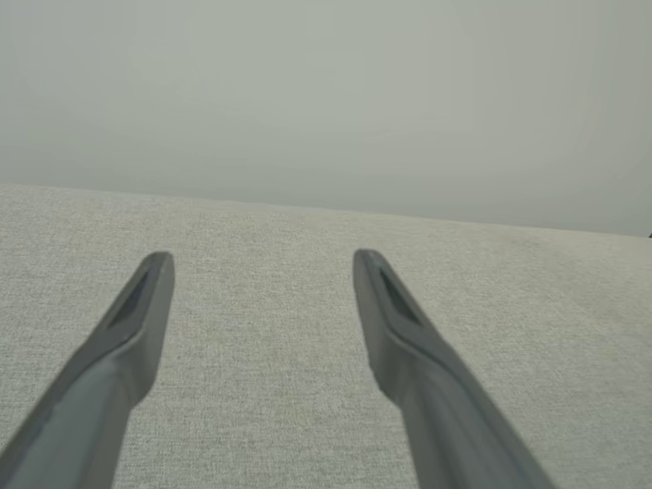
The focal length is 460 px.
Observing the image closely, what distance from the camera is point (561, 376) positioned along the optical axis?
12.20 inches

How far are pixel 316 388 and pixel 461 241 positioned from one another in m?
0.254

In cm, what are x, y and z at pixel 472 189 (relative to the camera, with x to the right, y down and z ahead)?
(20.9, -8.0, 70.0)

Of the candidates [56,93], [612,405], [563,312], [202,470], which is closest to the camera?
[202,470]

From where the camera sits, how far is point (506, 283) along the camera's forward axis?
15.67 inches

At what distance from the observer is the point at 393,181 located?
66.9 cm

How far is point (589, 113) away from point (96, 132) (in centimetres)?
66.6

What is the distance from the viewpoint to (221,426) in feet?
0.692

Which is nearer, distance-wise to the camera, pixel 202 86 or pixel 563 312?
pixel 563 312

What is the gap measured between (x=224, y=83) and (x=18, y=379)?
445 mm

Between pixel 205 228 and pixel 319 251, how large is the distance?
9.4 cm

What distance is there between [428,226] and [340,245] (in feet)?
0.393

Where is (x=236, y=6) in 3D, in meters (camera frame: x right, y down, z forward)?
(-0.103, -0.277, 0.507)

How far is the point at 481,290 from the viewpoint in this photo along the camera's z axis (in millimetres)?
379

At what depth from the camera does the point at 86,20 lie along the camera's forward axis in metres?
0.480

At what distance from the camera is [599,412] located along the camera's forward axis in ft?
0.956

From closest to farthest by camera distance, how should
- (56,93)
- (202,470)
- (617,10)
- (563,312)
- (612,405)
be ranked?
(202,470) → (612,405) → (563,312) → (56,93) → (617,10)

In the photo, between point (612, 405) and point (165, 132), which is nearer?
point (612, 405)

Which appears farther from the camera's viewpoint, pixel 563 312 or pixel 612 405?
pixel 563 312

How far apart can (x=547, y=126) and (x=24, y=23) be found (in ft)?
2.256

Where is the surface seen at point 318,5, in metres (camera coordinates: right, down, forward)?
(-0.008, -0.280, 0.524)

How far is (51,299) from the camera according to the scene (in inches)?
9.65

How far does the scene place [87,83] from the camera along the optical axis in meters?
0.517
